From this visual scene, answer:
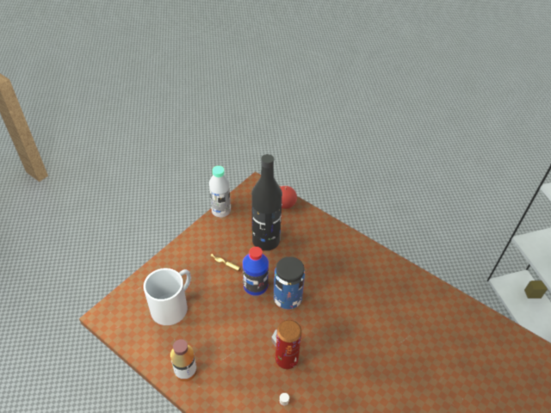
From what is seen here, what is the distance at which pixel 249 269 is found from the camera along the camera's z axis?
1285mm

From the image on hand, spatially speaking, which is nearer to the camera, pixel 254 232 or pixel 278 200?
pixel 278 200

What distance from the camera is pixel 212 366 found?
1.226 meters

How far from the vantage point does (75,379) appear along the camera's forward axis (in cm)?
216.3

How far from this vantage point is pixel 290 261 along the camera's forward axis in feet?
4.156

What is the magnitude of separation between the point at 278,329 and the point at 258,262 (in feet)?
0.623

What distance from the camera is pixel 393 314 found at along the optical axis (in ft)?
4.359

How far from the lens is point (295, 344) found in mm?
1143

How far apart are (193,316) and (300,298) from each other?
264 millimetres

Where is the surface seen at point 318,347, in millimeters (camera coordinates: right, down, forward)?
(101, 329, 1265)

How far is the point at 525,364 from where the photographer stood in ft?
4.096

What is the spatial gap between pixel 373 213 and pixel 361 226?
11.4 cm

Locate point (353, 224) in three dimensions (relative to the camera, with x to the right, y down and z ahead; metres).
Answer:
(0.394, 0.094, 2.743)

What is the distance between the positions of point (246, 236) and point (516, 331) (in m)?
0.716

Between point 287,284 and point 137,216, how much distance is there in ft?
5.483

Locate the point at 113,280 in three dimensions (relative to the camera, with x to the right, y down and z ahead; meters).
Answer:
(-0.744, 0.342, 2.481)

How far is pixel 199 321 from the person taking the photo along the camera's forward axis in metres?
1.302

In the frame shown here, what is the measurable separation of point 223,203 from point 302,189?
56.90 inches

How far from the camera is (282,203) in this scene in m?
1.515
